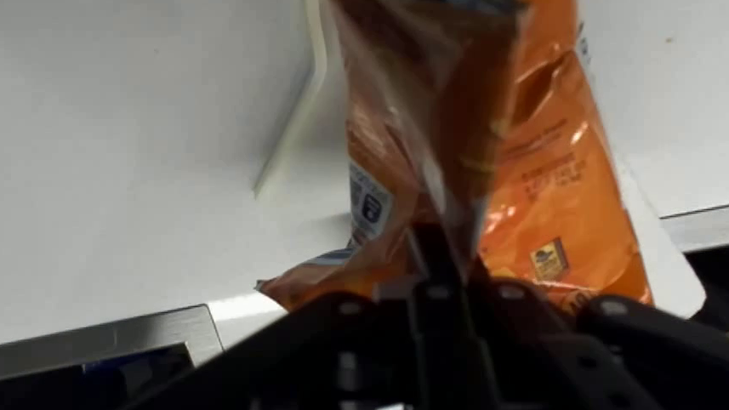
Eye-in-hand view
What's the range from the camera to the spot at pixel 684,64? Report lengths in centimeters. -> Its depth is about 25 cm.
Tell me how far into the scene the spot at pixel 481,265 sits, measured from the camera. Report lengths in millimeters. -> It's roughly 144 mm from the lens.
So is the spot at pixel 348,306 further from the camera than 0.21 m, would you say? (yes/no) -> No
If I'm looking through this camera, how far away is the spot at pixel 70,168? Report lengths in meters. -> Close to 0.27 m.
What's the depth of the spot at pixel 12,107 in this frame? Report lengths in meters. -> Looks like 0.26 m.
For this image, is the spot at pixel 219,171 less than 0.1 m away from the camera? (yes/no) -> No
